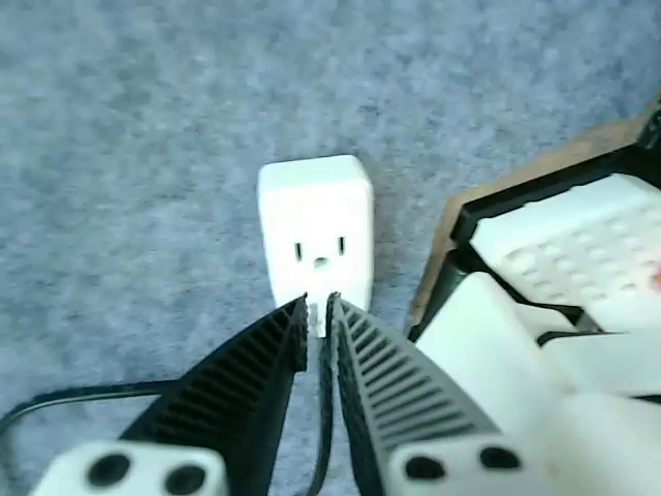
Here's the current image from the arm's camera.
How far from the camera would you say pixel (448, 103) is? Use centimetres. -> approx. 13.9 cm
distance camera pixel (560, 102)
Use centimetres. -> approx. 14.2 cm
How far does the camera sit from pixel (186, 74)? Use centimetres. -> approx. 12.9 cm
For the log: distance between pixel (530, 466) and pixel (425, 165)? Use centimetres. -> approx. 9.6 cm
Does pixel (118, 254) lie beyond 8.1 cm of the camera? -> yes
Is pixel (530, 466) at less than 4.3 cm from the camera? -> no
